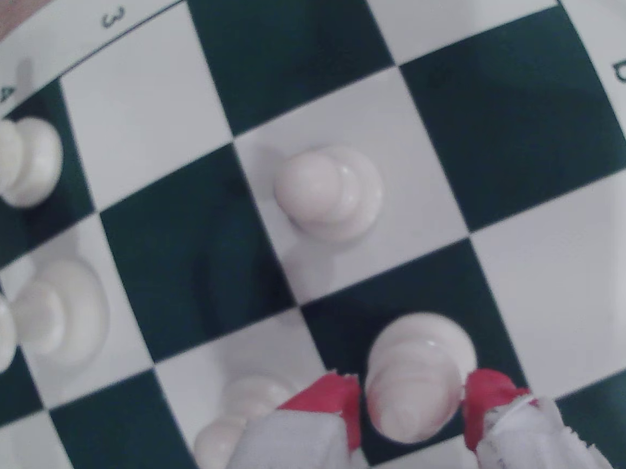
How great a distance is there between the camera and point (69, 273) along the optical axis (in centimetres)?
14.3

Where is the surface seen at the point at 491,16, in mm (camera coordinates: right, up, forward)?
(36, 46, 128)

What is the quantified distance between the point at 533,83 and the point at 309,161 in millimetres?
52

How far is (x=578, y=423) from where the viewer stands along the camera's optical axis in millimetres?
124

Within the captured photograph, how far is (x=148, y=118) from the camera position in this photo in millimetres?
145

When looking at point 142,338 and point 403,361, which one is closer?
point 403,361

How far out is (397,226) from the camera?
0.132 m

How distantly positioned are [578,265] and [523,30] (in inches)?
1.96

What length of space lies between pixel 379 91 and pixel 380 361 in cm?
5.5

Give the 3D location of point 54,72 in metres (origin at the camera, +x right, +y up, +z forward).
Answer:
(-0.068, 0.042, 0.152)

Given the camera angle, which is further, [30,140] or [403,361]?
[30,140]

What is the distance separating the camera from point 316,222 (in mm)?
120

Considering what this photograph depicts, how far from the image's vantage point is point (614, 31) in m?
0.122

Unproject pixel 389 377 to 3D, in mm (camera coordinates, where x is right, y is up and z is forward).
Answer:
(12, -23, 104)

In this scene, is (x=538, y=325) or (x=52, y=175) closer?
(x=538, y=325)

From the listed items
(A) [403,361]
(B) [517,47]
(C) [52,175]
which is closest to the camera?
(A) [403,361]

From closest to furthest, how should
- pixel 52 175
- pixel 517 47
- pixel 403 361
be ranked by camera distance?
pixel 403 361, pixel 517 47, pixel 52 175

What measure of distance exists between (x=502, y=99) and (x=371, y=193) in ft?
0.107

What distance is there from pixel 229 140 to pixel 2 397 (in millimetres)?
94

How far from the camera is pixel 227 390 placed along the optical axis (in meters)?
0.136

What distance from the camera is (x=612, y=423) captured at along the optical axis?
12.2 centimetres

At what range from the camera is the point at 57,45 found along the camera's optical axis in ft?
0.499

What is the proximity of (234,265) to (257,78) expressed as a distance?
40 millimetres
